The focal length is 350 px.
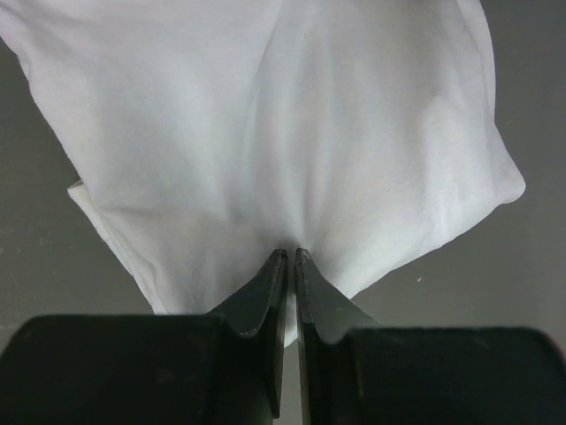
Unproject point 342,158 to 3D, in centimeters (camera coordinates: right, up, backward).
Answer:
(2.1, 2.0, -12.9)

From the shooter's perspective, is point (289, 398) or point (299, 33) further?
point (289, 398)

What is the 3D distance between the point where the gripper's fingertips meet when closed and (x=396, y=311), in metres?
0.12

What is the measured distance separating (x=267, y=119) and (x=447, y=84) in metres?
0.07

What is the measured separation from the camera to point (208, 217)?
129 mm

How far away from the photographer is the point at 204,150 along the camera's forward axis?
0.12m

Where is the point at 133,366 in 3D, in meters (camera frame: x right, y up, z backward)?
(-0.014, -0.014, -0.032)

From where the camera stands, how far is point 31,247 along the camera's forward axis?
0.15 metres

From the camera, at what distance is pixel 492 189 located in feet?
0.44

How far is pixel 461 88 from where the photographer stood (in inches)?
5.09

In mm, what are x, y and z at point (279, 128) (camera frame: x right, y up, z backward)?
(-3, 30, -124)

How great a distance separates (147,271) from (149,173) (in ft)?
0.13

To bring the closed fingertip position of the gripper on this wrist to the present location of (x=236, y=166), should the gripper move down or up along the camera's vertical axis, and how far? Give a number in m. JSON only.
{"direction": "up", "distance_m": 0.036}

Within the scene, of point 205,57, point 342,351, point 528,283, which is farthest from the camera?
point 528,283

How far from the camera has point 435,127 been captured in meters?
0.13

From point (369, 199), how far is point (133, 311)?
130 millimetres

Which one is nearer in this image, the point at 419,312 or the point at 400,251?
the point at 400,251

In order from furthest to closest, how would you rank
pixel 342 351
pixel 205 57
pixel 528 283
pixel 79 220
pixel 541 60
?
pixel 528 283 > pixel 541 60 > pixel 79 220 > pixel 205 57 > pixel 342 351

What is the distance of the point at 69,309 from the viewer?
6.49 inches

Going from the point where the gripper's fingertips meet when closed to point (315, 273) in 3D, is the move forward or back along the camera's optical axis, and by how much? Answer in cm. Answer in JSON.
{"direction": "back", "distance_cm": 3.7}

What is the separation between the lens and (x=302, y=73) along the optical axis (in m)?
0.12

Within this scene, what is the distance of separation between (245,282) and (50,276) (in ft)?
0.32

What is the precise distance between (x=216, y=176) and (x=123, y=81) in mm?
48

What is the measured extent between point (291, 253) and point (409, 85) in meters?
0.08

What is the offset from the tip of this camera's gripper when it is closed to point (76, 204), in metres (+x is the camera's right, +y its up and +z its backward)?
(-0.097, 0.023, -0.006)

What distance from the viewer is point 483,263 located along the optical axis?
24.7 centimetres

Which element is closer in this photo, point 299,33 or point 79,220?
point 299,33
